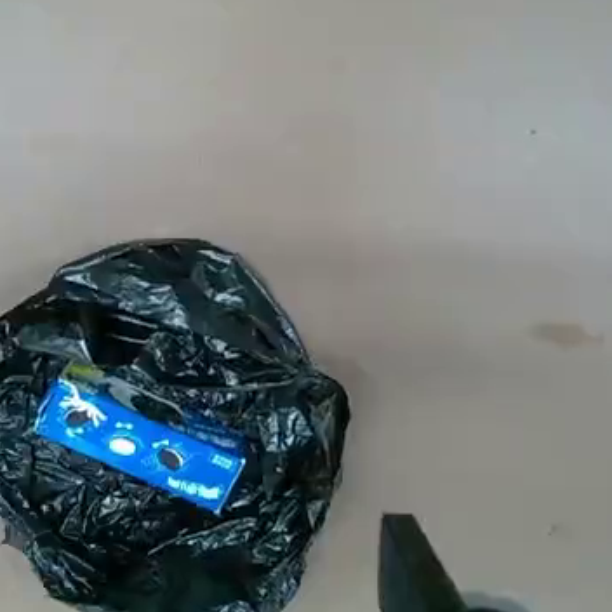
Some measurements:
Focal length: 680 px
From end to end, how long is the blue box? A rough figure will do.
176 millimetres
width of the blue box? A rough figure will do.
51 millimetres
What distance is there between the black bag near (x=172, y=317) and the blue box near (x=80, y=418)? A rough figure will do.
128 millimetres
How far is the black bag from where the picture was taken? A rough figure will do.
514 millimetres
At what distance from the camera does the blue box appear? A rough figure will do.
565 millimetres
